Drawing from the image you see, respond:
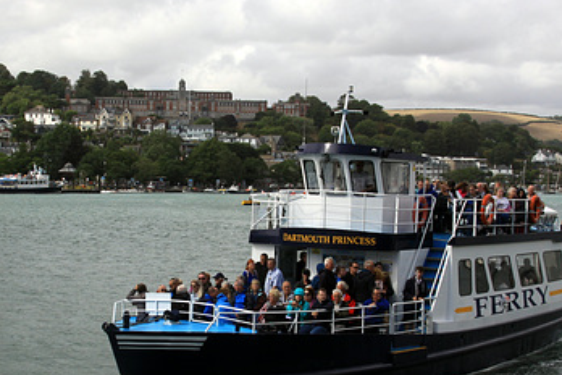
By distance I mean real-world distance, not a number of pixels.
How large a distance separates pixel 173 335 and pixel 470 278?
769 centimetres

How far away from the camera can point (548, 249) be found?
73.8 ft

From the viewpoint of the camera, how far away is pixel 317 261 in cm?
1859

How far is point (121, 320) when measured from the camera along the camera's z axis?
14803 millimetres

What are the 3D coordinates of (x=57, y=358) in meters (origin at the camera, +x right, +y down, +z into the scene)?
(-5.82, 4.44, 21.38)

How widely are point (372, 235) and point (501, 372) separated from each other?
589cm

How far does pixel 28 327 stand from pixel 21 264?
58.4ft

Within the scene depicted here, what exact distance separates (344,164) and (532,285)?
6.20 m

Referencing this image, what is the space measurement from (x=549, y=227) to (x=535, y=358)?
3.54 metres

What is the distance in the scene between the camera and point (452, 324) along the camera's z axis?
60.0 ft

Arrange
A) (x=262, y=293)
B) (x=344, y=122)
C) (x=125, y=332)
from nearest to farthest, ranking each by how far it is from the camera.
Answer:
(x=125, y=332), (x=262, y=293), (x=344, y=122)

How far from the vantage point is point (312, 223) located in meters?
18.9

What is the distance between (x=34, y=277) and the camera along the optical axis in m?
37.4

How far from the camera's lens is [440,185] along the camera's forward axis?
19.8m

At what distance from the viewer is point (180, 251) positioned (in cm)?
5157

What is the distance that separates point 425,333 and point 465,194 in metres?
4.04

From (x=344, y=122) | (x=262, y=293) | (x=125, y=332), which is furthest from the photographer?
(x=344, y=122)

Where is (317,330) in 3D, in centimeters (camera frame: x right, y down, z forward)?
(66, 261, 1535)

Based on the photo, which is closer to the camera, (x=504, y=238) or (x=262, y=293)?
(x=262, y=293)

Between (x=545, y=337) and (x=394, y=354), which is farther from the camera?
(x=545, y=337)

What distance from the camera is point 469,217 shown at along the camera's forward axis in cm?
1942

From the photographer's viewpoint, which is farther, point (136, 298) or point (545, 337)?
point (545, 337)

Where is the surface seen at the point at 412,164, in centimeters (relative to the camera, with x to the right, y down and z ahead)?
(302, -53, 1992)
